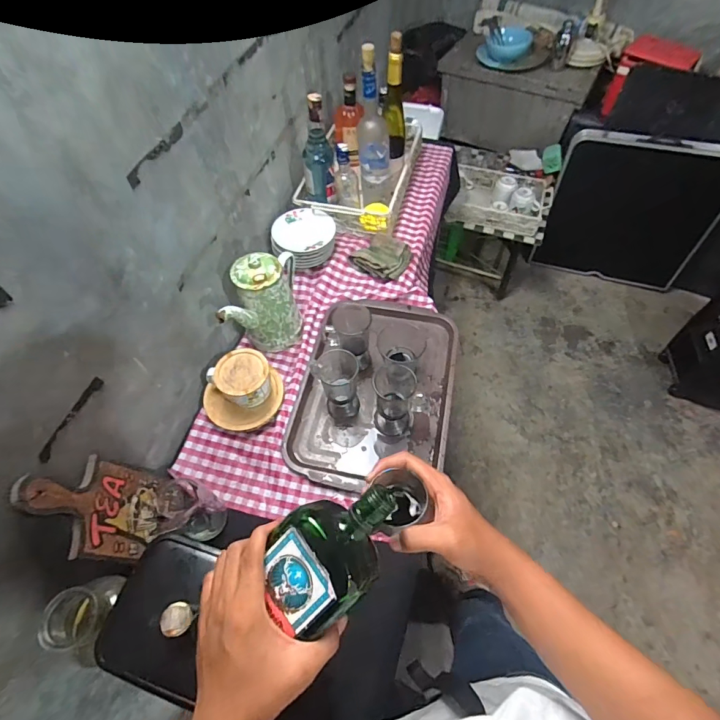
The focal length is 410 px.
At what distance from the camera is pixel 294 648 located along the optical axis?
0.326 metres

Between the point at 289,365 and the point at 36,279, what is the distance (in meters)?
0.503

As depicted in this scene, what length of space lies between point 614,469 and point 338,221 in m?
1.321

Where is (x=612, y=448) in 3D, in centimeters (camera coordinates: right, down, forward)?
(95.1, 33.3, 155.2)

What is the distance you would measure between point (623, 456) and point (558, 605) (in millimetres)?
1446

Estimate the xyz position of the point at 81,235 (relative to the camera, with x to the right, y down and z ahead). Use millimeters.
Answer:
(-351, -157, 519)

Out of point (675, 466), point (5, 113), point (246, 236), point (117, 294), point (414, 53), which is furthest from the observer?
point (414, 53)

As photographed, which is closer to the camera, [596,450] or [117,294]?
[117,294]

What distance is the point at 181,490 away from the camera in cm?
73.5

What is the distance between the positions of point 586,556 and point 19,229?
166.1cm

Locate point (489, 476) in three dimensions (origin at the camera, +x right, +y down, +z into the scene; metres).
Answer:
(0.475, 0.428, 1.512)

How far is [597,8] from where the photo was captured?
5.068 feet

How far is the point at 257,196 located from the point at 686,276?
1.910m

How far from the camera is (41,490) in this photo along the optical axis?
0.518m

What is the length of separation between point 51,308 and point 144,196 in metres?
0.219

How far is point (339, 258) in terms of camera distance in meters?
1.025

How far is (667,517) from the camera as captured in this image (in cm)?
143.0

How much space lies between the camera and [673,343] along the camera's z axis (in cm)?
169.1

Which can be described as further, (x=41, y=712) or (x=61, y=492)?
(x=41, y=712)

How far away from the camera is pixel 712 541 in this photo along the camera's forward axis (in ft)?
4.602

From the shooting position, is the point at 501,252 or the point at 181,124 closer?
the point at 181,124

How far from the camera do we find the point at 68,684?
0.668 m

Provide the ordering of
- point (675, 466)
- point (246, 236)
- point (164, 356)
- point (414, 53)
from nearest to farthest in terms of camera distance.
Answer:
point (164, 356), point (246, 236), point (675, 466), point (414, 53)
